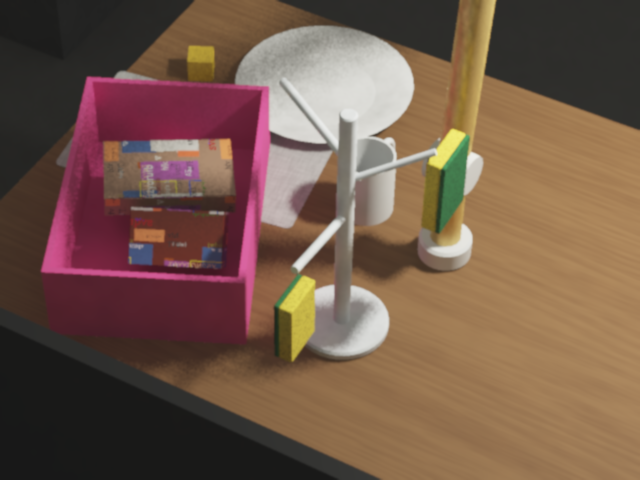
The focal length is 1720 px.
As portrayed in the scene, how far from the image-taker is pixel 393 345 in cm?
227.6

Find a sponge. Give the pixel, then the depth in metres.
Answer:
(445, 181), 2.099 metres

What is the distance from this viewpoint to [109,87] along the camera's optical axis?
96.75 inches

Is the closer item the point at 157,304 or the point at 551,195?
the point at 157,304

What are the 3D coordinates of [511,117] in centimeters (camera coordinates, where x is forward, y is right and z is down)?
(259.0, 28.8, -18.4)

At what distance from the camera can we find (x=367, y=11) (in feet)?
12.47

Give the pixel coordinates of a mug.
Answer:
(376, 187)

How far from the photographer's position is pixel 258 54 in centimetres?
265.5

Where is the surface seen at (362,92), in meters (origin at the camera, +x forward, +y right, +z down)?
(2.618, 0.065, -0.224)

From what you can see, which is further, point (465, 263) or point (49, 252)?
point (465, 263)

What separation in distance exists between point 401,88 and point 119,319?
0.62 metres

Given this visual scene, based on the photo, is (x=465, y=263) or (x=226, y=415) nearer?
(x=226, y=415)

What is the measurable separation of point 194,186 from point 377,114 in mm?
359

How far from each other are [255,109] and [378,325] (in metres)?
0.39

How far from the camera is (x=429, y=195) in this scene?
2122 mm

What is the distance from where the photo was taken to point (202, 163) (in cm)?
238.9

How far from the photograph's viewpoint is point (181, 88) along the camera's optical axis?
2.45 m

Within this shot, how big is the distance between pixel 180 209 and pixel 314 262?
0.20 meters

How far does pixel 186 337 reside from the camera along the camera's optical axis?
2.27m
